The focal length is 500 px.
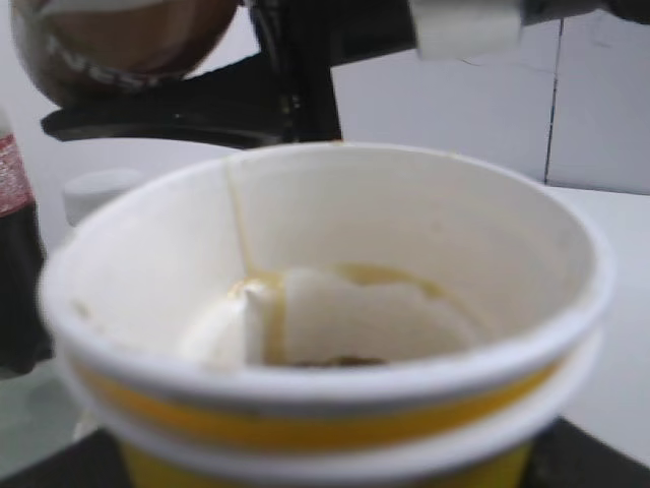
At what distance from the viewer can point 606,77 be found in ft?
1.830

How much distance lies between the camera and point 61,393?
1.047 ft

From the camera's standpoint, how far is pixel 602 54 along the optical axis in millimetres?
553

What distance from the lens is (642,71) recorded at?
538 mm

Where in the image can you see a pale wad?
(345, 325)

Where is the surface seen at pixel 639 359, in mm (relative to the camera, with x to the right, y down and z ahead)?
(194, 82, 311)

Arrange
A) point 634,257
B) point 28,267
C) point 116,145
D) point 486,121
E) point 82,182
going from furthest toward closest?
point 486,121, point 116,145, point 634,257, point 28,267, point 82,182

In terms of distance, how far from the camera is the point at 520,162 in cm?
63.6

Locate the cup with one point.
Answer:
[335, 306]

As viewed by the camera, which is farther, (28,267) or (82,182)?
(28,267)

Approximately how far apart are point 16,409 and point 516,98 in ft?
1.917

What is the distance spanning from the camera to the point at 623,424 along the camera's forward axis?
267mm

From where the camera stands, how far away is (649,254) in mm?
429

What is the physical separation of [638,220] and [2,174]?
534 millimetres

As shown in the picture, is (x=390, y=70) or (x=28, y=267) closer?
(x=28, y=267)

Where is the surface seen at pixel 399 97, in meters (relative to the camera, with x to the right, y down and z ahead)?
(0.101, -0.175, 0.677)

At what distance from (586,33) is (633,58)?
0.056 meters

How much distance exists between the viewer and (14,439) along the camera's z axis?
286 millimetres
